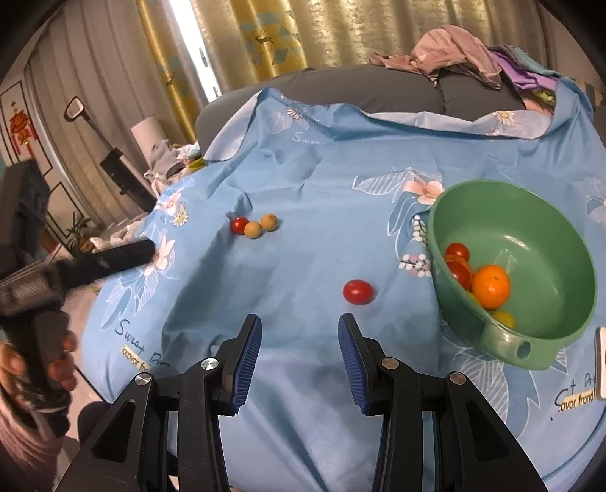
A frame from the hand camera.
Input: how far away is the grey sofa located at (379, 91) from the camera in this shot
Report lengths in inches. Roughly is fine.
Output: About 18 in
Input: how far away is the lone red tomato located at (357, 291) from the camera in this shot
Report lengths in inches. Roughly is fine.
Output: About 9 in
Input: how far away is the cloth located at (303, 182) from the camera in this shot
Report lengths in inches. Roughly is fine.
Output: About 14 in
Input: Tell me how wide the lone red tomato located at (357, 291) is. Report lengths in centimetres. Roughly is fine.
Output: About 3 cm
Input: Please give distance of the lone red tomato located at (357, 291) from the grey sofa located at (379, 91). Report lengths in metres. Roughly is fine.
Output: About 0.55 m
